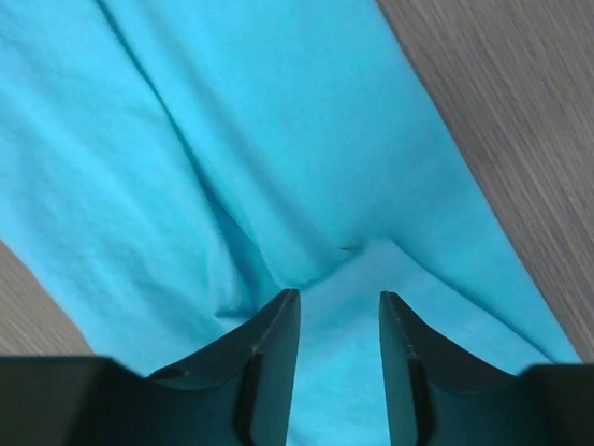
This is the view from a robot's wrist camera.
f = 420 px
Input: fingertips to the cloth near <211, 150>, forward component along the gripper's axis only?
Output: 7.5 cm in the pointing direction.
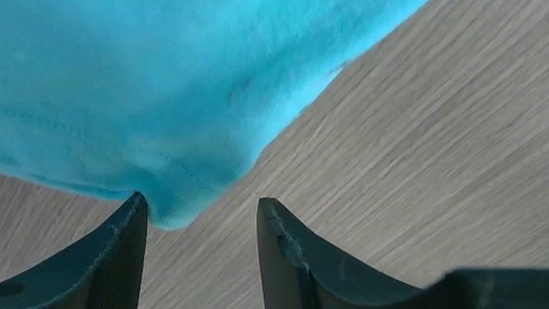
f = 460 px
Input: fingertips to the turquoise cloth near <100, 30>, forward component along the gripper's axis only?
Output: 1.0 cm in the pointing direction.
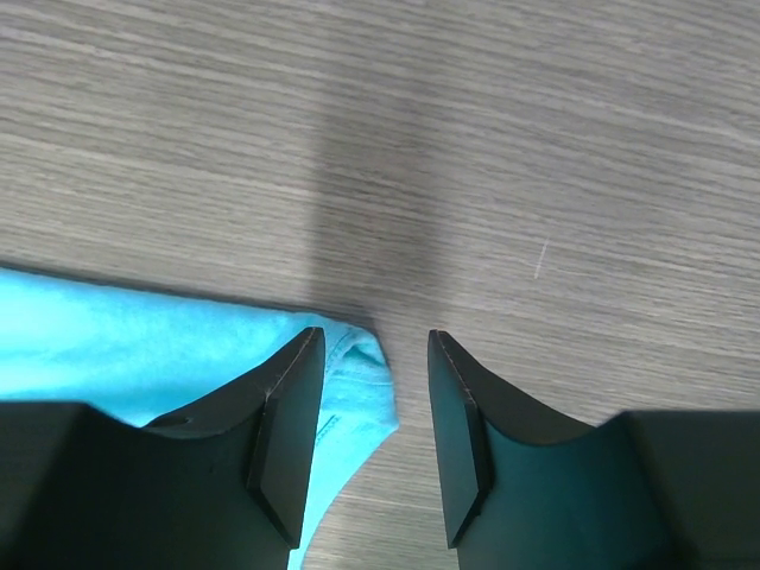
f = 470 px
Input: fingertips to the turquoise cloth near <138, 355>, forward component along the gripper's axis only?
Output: 0.6 cm in the pointing direction.
